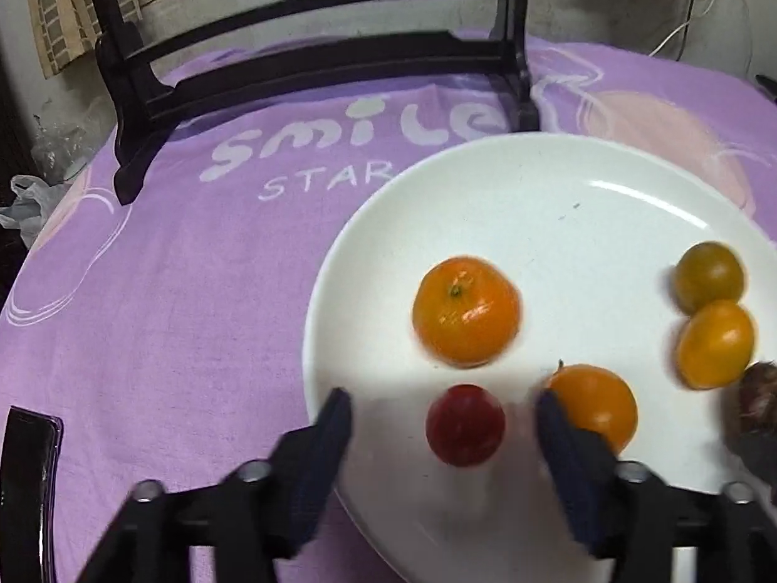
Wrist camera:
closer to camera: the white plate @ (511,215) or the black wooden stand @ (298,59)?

white plate

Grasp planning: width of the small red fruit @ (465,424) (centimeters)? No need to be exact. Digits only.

3

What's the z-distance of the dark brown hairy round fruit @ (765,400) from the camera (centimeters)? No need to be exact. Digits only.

12

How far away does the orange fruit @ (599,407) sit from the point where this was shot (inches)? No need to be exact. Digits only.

5

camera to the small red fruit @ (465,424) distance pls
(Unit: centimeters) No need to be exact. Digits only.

12

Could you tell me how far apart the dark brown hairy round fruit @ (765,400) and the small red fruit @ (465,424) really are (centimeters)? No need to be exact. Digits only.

13

